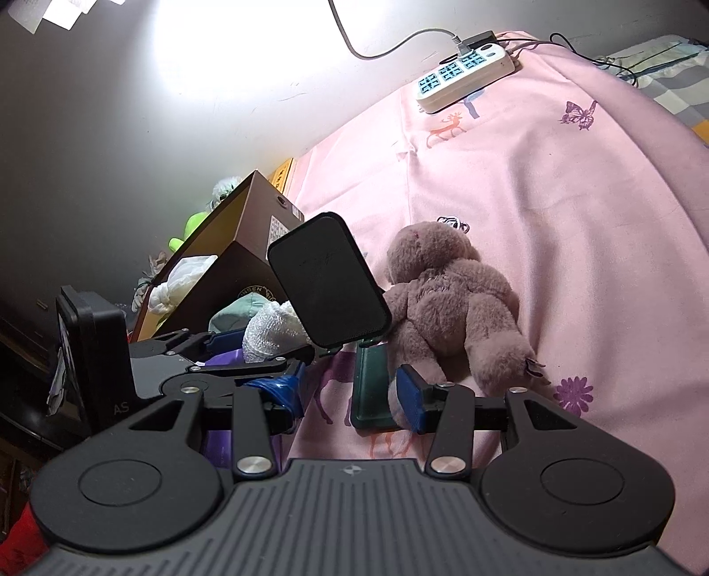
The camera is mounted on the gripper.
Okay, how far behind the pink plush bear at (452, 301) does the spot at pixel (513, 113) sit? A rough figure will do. About 0.12 m
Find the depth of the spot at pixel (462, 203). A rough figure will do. About 0.31 m
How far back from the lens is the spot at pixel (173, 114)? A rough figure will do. About 0.62 m
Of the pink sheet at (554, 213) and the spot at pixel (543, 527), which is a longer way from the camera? The pink sheet at (554, 213)
